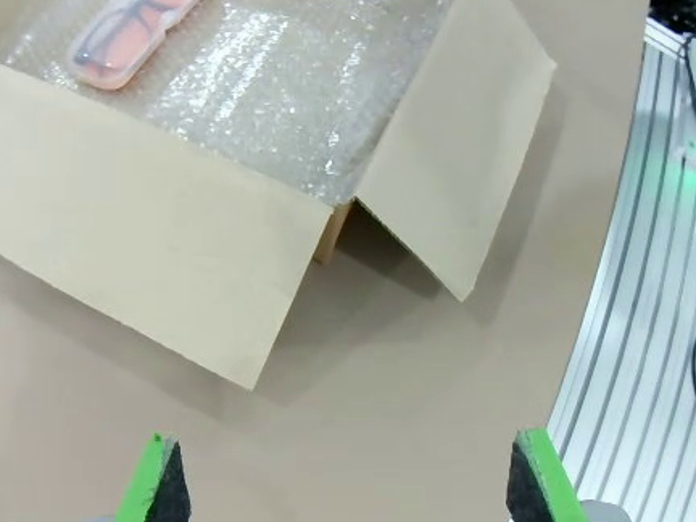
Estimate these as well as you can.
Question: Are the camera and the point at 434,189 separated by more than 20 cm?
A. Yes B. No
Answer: A. Yes

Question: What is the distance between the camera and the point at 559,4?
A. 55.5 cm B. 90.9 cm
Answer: A. 55.5 cm

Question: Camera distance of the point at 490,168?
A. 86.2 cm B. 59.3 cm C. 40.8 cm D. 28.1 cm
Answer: C. 40.8 cm

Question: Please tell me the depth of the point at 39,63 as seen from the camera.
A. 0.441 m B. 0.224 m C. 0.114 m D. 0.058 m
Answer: A. 0.441 m

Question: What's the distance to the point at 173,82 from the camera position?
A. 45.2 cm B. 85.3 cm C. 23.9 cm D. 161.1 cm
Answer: A. 45.2 cm

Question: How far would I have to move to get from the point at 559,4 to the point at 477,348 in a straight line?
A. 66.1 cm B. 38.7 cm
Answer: B. 38.7 cm

